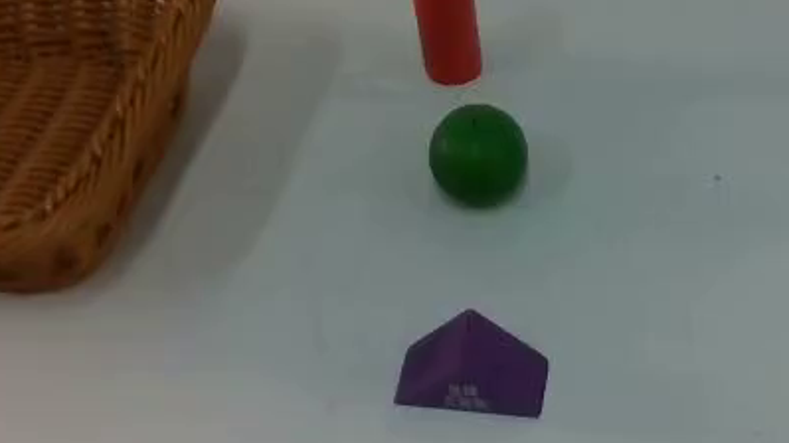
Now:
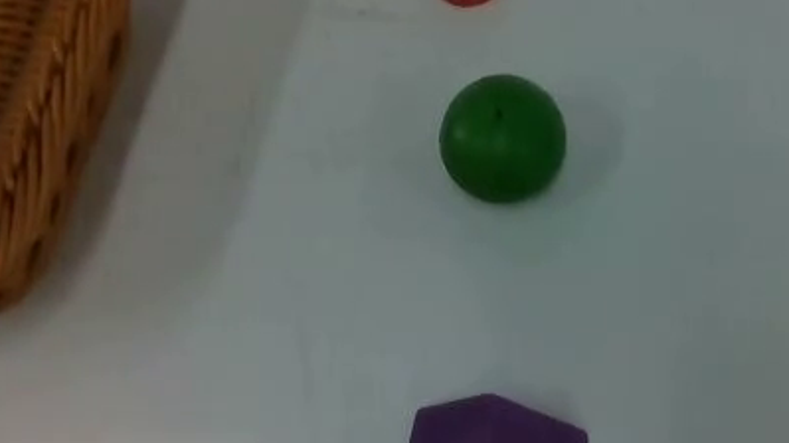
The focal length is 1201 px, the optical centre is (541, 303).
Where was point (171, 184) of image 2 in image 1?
[212, 202]
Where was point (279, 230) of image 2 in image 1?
[299, 230]
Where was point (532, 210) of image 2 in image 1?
[502, 213]
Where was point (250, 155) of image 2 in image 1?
[277, 182]
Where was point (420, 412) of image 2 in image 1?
[410, 348]
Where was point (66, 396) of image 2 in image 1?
[117, 344]
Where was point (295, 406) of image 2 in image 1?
[308, 347]
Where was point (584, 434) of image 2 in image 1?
[545, 359]
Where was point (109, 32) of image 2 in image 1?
[178, 72]
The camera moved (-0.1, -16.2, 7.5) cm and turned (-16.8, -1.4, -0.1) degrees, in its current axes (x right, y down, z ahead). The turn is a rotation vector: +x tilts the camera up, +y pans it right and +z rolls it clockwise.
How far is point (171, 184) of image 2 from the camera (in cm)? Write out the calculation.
In image 1: (212, 202)
Lens distortion: small
Corrected for the turn = (212, 202) rotated by (16.8, 1.4, 0.1) degrees = (222, -171)
Disparity in y = -171 − 184 = -355 px
Pixels from centre = -171 − 303 = -474 px
Depth = (focal length × move down − pixels from centre × move ahead) / disparity = (1201 × (-16.2) − (-474) × 7.5) / (-355) = (-19456.2 − (-3555)) / (-355) = -15901.2 / (-355) = 44.8 cm
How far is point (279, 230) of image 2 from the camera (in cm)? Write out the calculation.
In image 1: (299, 230)
Lens distortion: small
Corrected for the turn = (299, 230) rotated by (16.8, 1.4, 0.1) degrees = (316, -140)
Disparity in y = -140 − 230 = -370 px
Pixels from centre = -140 − 303 = -443 px
Depth = (focal length × move down − pixels from centre × move ahead) / disparity = (1201 × (-16.2) − (-443) × 7.5) / (-370) = (-19456.2 − (-3322.5)) / (-370) = -16133.7 / (-370) = 43.6 cm
